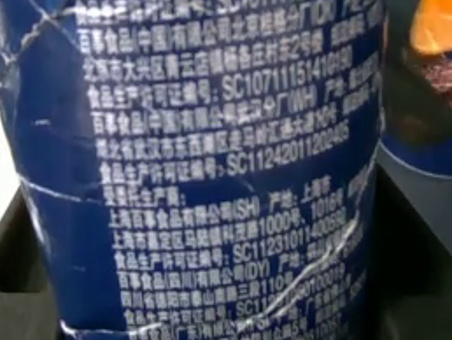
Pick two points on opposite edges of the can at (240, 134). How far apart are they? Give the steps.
Real size ≈ 4.6 cm
Endpoints: (6, 134), (379, 134)
Apparent size = 379 - 6 = 373 px
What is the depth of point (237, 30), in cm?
5.8
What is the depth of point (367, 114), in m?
0.07
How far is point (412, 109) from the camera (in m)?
0.28
